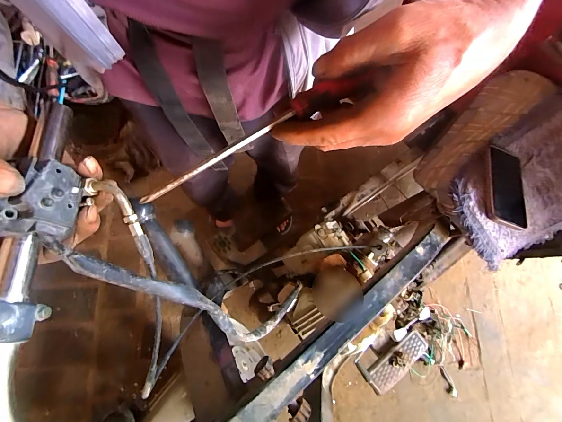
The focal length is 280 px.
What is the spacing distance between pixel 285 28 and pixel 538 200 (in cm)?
60.9

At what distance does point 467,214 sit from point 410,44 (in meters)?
0.431

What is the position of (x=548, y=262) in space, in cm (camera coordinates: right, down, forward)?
(111.5, 21.6, 117.7)

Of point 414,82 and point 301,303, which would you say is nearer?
point 414,82

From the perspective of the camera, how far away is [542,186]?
1.882ft

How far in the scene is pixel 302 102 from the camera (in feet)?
0.699

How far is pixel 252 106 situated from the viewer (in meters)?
0.374

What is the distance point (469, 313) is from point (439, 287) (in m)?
0.150

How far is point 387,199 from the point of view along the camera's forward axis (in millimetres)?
1271

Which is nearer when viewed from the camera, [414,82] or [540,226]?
[414,82]

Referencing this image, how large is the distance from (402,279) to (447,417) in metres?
1.022

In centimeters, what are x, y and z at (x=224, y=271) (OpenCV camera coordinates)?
(-13.7, 14.7, 68.5)

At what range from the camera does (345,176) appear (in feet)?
4.243

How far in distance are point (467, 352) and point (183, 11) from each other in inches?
57.46

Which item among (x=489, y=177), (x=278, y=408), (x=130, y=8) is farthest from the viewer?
(x=489, y=177)

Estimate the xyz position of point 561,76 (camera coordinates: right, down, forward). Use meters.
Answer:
(0.583, -0.279, 0.585)

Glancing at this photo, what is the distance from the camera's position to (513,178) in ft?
1.804

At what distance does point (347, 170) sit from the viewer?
130.5 cm

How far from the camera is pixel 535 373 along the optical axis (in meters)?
1.171

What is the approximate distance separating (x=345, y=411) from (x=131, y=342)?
90.8cm

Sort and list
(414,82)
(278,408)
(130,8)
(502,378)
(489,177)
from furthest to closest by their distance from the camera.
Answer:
(502,378), (489,177), (278,408), (130,8), (414,82)

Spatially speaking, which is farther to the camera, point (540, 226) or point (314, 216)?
point (314, 216)

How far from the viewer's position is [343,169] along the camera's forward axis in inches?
51.67
